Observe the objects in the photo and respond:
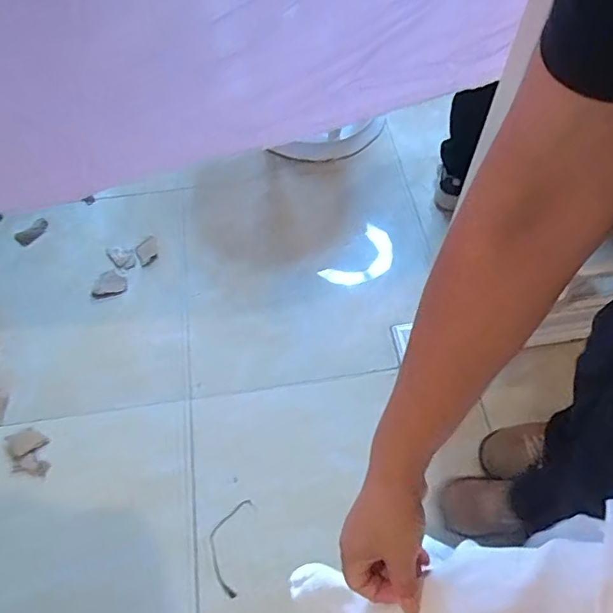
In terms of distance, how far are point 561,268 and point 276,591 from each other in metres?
0.752

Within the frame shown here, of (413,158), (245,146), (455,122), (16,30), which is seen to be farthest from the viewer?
(413,158)

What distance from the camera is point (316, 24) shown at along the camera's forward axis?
17.38 inches

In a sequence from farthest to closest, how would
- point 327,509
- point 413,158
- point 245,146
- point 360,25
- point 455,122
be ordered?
point 413,158, point 455,122, point 327,509, point 245,146, point 360,25

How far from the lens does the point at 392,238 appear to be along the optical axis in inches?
48.87

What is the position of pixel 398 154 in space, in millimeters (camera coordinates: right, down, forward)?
(236, -390, 1292)

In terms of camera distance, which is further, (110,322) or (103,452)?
(110,322)

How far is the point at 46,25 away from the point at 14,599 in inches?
34.16

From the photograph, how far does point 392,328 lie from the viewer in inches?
42.04

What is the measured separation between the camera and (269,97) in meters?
0.500

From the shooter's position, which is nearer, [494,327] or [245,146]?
[494,327]

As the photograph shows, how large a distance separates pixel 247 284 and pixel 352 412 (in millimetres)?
384

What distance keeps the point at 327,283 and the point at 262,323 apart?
0.617 ft

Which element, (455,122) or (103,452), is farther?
(455,122)

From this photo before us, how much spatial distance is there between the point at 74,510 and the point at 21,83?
0.751m

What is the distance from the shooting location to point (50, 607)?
81.2 cm

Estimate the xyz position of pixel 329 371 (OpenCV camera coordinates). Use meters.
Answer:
(0.046, 0.134, 1.032)

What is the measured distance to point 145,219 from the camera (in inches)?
47.40

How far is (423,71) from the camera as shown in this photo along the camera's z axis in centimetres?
53.0

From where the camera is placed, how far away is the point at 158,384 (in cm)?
99.6

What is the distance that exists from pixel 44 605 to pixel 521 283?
89.2 centimetres

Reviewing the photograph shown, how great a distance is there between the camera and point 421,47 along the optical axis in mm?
506

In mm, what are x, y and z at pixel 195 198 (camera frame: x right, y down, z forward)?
(-257, -251, 1164)
